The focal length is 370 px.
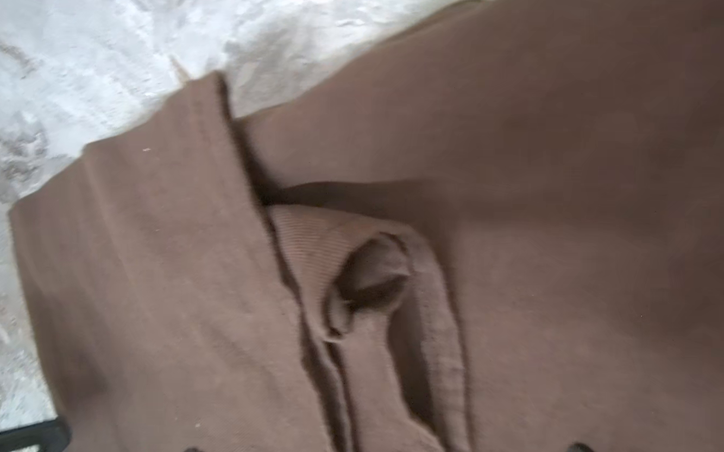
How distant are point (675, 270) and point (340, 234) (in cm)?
11.5

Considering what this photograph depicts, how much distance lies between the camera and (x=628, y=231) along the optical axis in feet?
0.395

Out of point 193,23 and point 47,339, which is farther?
point 47,339

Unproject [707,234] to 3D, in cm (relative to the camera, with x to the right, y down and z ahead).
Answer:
(11.1, 0.3, 11.1)

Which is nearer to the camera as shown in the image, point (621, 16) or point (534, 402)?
point (621, 16)

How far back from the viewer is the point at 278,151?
0.488 feet

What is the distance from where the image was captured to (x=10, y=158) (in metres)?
0.368

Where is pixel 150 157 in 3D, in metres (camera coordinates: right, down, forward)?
(-0.102, -0.030, 0.187)

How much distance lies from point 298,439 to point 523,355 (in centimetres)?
12.1

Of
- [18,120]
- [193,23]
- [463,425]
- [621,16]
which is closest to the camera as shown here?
[621,16]

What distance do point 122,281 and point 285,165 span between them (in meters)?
0.139

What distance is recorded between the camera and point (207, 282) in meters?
0.180

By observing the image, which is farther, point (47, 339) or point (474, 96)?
point (47, 339)

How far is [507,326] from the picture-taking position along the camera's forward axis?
0.142 meters

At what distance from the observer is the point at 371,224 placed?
0.137 metres

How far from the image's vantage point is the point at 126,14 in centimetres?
26.9

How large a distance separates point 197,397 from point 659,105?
0.247 metres

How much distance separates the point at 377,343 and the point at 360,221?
0.051 meters

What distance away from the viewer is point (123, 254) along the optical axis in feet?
0.675

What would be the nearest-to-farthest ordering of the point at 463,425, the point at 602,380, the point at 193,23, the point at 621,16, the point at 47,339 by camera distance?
the point at 621,16 < the point at 602,380 < the point at 463,425 < the point at 193,23 < the point at 47,339

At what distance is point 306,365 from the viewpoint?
0.543ft

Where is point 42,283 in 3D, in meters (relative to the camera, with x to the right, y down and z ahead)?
(-0.227, 0.040, 0.271)

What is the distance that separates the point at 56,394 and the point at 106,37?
0.829 feet
